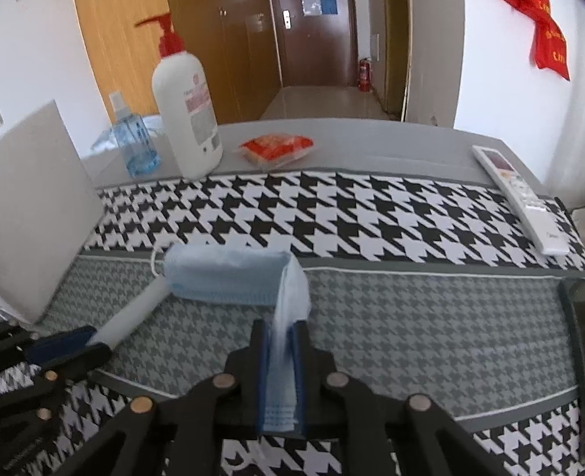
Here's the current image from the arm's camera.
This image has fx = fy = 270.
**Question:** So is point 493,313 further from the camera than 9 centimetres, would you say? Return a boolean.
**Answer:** true

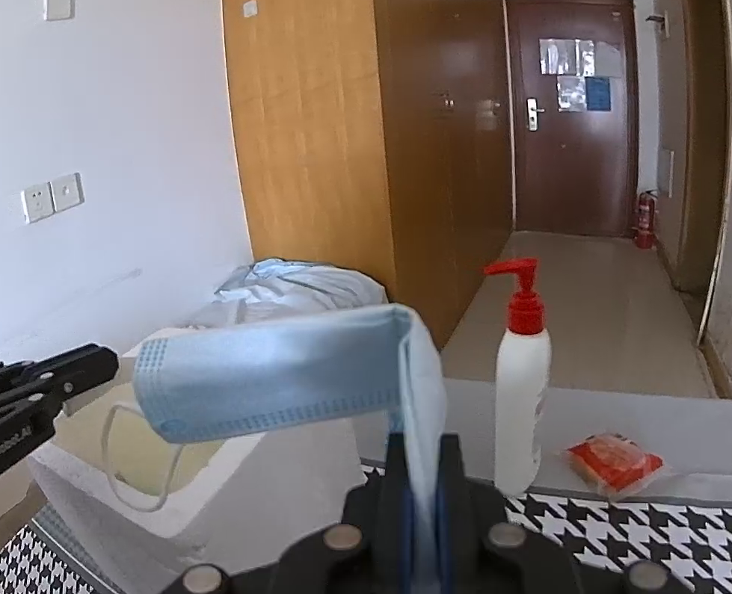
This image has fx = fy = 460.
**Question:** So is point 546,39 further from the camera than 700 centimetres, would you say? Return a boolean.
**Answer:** false

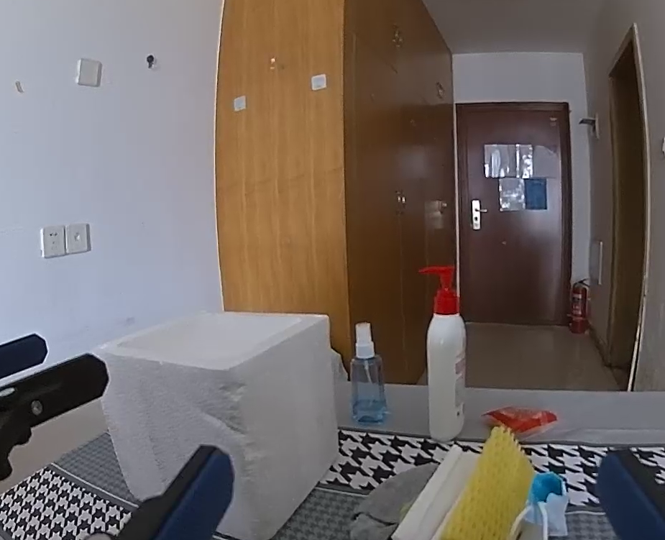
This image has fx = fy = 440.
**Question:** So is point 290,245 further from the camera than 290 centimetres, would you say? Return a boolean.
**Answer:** false

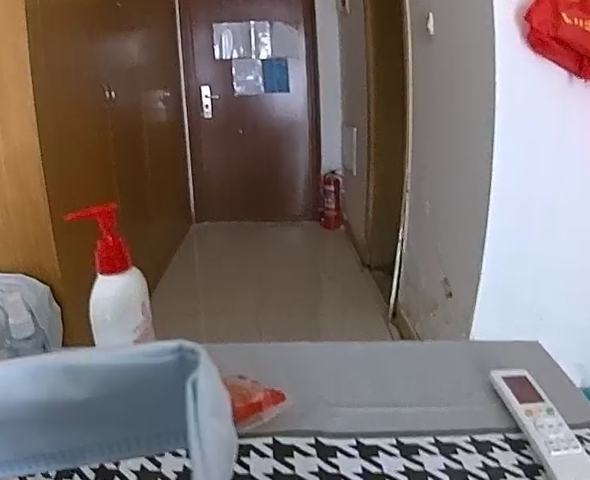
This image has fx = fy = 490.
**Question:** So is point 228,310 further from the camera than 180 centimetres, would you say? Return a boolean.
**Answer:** true

